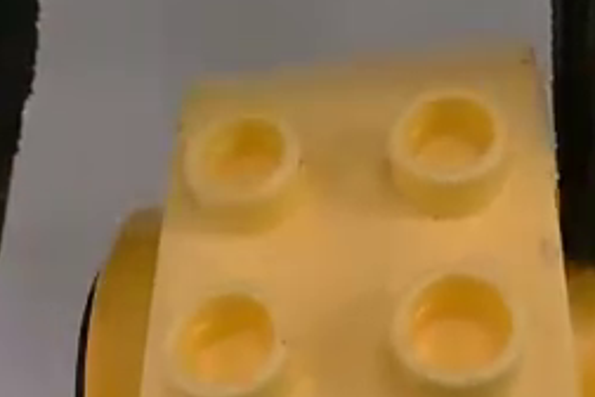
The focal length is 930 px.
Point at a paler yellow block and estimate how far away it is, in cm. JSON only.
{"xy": [364, 301], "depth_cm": 7.0}
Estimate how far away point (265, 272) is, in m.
0.072
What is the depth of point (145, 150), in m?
0.139
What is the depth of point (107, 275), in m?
0.090
